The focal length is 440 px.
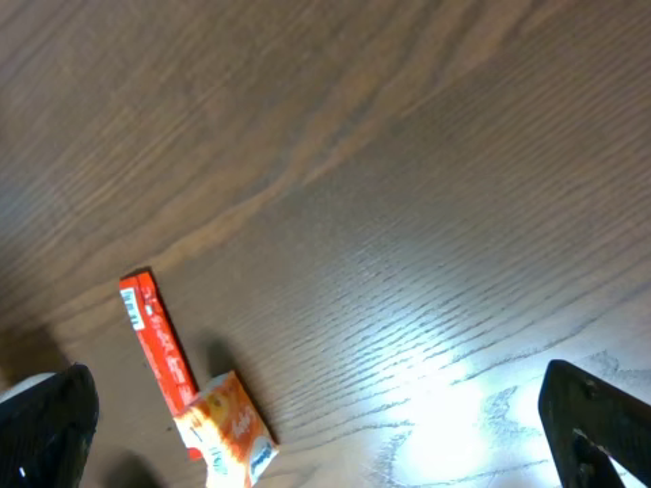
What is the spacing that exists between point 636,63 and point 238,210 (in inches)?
9.55

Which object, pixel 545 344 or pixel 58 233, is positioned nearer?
pixel 545 344

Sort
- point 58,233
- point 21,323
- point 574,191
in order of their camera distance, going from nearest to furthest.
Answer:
point 574,191 < point 58,233 < point 21,323

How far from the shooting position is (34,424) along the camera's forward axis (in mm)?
73

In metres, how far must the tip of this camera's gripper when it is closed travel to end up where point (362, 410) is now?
0.237

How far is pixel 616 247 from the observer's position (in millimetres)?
250

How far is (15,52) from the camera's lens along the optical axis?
1.054 feet

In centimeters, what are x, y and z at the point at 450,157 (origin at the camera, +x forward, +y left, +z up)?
(26.0, -7.3, 5.1)

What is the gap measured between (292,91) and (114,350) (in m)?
0.257

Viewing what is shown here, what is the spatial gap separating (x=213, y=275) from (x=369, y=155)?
0.468 feet

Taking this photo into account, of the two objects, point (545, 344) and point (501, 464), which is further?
point (501, 464)

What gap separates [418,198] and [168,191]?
17.5cm

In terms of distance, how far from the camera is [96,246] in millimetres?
342

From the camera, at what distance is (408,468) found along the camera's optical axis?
0.316 m

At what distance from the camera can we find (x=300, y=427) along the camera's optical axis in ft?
1.088

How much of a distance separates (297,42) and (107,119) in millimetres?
153

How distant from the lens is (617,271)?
253mm

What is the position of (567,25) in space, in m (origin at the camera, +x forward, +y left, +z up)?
(0.231, -0.126, 0.114)

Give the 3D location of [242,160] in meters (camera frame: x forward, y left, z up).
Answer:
(0.294, 0.056, 0.056)

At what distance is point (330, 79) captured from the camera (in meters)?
0.267

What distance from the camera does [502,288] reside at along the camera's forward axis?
0.271m

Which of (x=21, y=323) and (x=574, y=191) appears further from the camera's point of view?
(x=21, y=323)

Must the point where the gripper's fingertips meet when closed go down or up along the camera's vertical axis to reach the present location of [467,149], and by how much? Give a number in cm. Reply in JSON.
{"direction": "up", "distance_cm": 8.9}

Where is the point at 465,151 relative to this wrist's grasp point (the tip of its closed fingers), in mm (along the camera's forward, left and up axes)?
(163, -85, 88)

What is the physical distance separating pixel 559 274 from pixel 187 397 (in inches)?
10.91

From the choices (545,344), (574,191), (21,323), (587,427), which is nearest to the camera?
(587,427)

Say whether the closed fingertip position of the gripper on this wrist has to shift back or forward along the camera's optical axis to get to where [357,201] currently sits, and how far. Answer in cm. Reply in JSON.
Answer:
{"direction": "forward", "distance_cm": 18.6}
